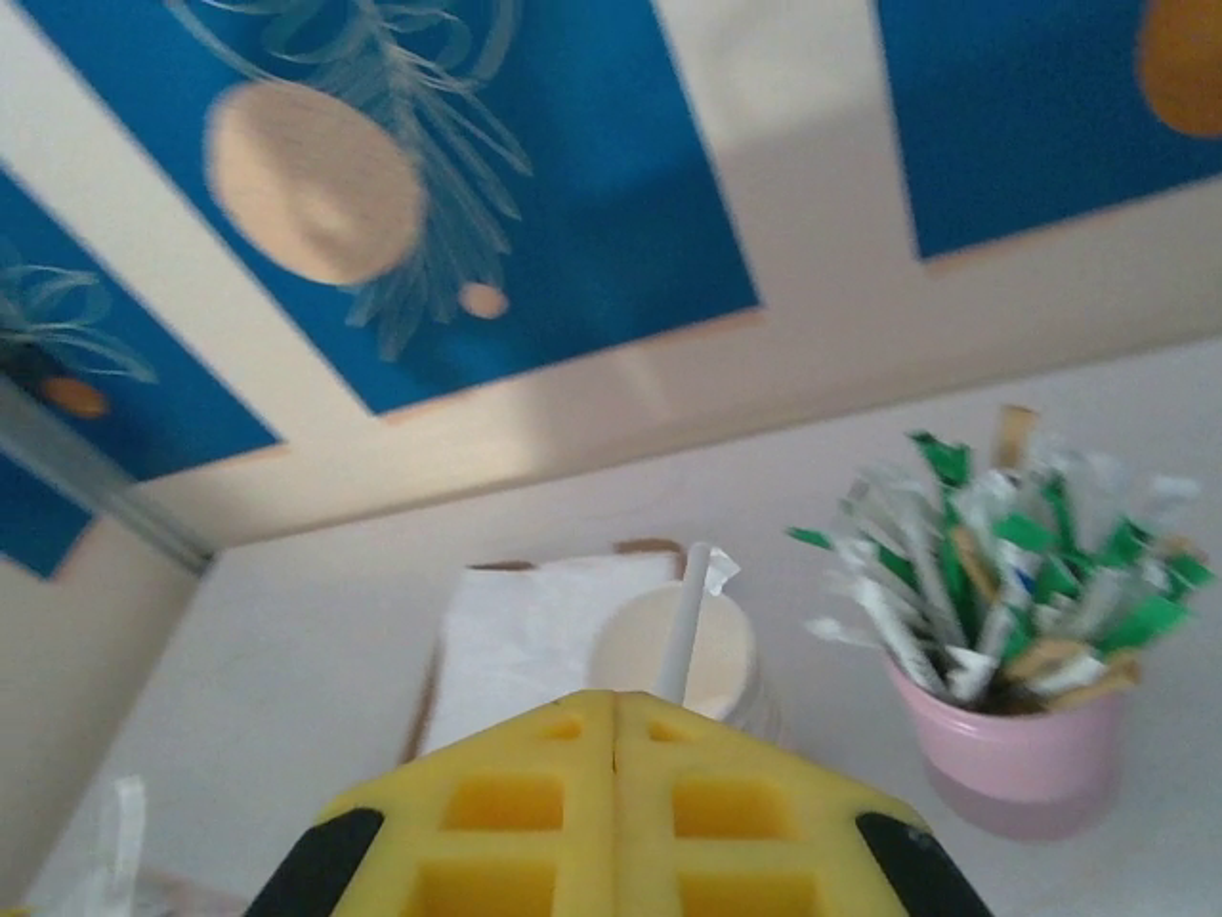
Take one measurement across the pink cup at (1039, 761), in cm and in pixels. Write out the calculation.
True size: about 10.0 cm
Edge pixels: (921, 745), (1117, 772)
Size in pixels = sqrt((1117 - 921)^2 + (772 - 745)^2) = 198 px
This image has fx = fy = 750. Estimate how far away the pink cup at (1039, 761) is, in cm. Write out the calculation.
Distance = focal length * true size / size in pixels = 750 * 10.0 / 198 = 37.9 cm
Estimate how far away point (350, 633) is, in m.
0.773
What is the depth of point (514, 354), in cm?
70.6
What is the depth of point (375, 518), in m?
0.890
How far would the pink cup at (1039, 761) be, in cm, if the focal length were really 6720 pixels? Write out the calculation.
Distance = focal length * true size / size in pixels = 6720 * 10.0 / 198 = 339.4 cm
